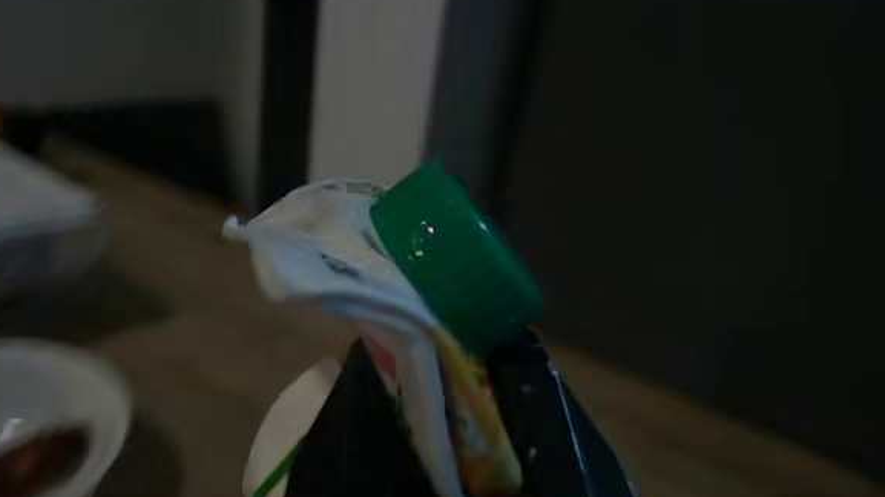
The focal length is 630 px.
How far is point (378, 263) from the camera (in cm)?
7.6
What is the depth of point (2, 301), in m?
0.457
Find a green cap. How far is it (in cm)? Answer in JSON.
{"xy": [456, 252], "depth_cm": 7.6}
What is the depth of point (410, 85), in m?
0.606
